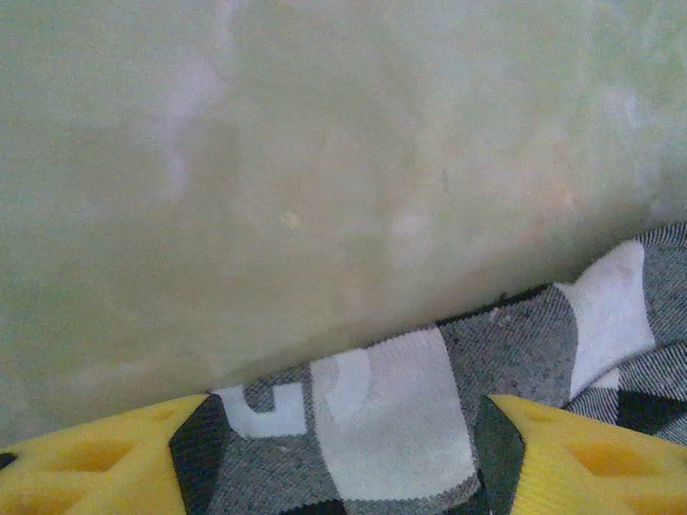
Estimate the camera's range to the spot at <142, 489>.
~5.9 centimetres

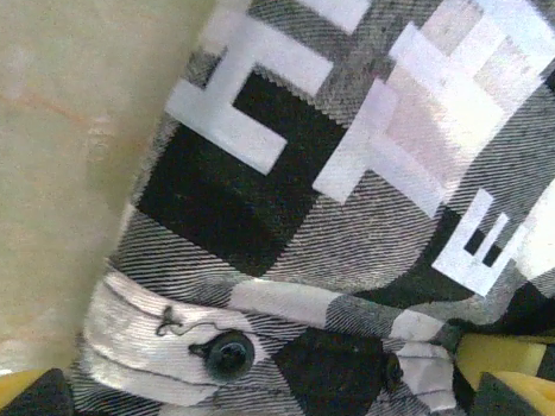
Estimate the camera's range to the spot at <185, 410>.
~12.0 centimetres

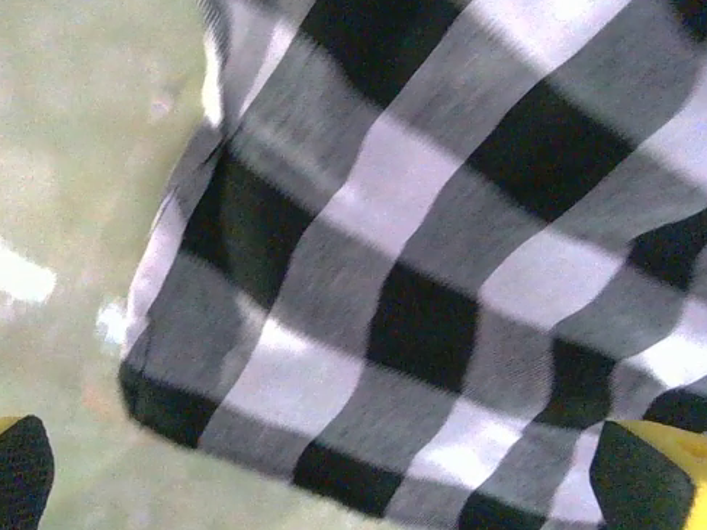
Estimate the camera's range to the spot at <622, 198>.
~20.3 centimetres

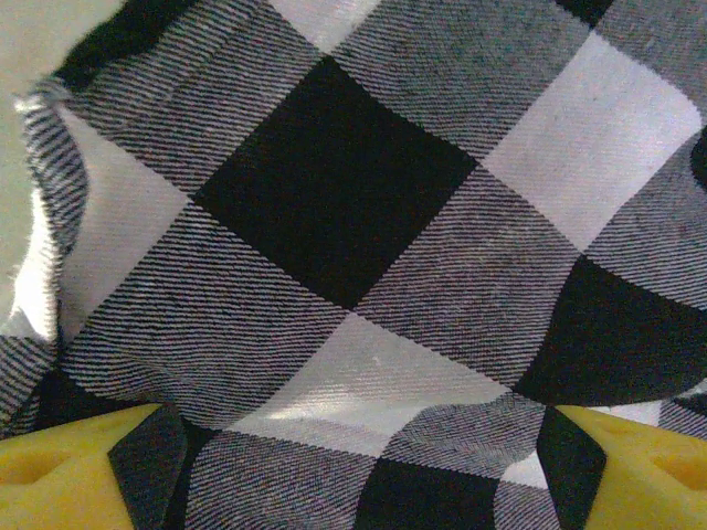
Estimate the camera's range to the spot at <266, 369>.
~9.5 centimetres

